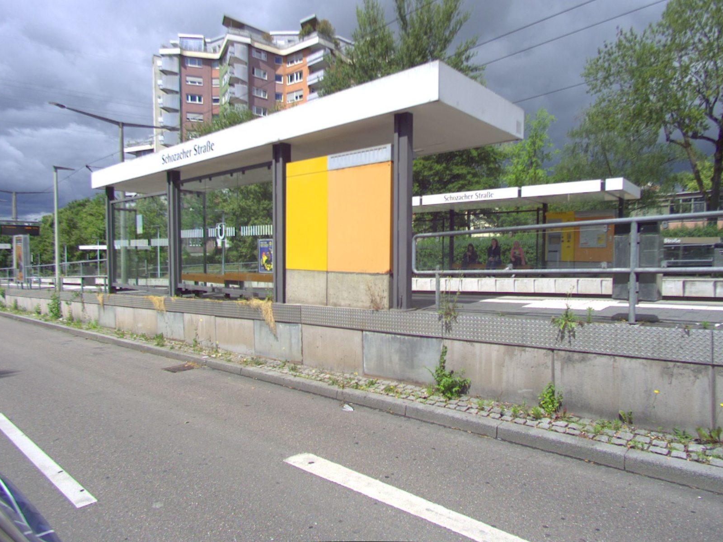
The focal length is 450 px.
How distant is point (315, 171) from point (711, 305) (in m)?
4.93

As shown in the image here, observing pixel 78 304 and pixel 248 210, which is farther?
pixel 248 210

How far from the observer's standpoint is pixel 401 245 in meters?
5.38

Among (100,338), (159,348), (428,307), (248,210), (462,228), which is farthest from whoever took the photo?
(248,210)

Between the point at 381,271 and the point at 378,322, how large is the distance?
604 millimetres

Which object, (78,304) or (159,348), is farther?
(78,304)

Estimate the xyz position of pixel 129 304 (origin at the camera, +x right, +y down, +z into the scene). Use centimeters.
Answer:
(-547, 76, 1067)

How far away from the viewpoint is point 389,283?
18.1ft

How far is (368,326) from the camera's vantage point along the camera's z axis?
5.69m

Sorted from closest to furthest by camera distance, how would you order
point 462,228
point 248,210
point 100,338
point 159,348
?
point 462,228 < point 159,348 < point 100,338 < point 248,210

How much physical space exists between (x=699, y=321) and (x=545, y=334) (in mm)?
1185

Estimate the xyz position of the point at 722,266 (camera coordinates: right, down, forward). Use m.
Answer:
(2.77, -0.03, 3.43)

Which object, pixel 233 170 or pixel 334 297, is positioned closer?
pixel 334 297

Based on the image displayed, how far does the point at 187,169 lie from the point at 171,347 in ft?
11.3

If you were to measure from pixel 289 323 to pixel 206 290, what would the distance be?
2720 millimetres

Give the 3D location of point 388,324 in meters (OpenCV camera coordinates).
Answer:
(0.33, 0.63, 5.44)

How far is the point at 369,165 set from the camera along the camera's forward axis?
5.67 m

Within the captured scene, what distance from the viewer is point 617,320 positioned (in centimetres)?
387

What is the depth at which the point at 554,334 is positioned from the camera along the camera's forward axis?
412cm

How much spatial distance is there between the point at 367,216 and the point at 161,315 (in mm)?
5809

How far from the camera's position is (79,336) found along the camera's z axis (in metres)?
11.2

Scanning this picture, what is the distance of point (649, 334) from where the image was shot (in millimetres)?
3636

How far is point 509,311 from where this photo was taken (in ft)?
15.4
